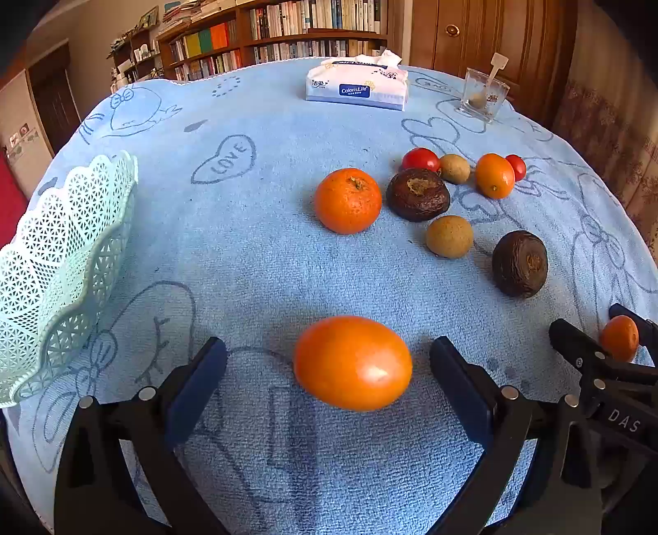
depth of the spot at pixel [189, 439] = 8 centimeters
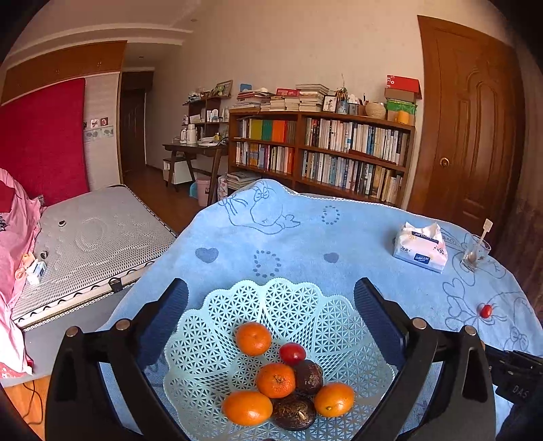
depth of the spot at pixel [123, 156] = 411 centimeters
